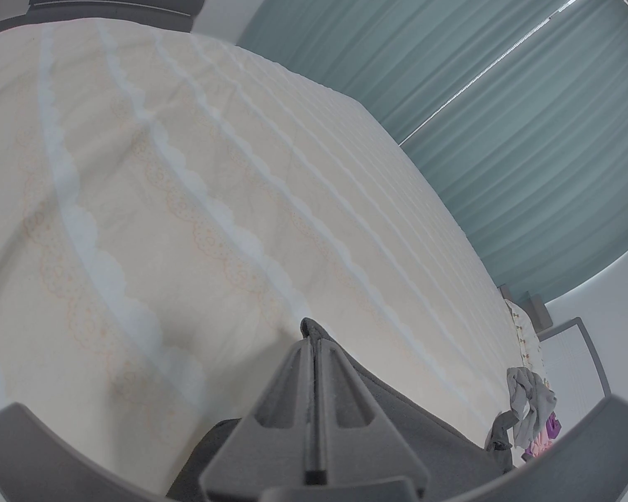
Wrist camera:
I need to know: is the spot at pixel (441, 70) nearer the camera than the spot at pixel (368, 159) is? Answer yes or no.
=> No.
By how much does the camera's distance to the spot at pixel (495, 229) exceed its distance to the spot at pixel (190, 219)?
=> 107.6 centimeters.
How far off is the spot at pixel (342, 76) from whoever took this picture?
=> 118.9 centimeters.
Can you tell how far the spot at pixel (412, 131) is from the camera?
=> 115.6 centimeters.
Estimate, in the real 3D scene, the distance from the spot at pixel (495, 229) to the spot at pixel (342, 76).
=> 148.4 centimeters.
If I'm looking through this camera, how far away is the spot at pixel (492, 267)?
=> 133.4 centimeters.
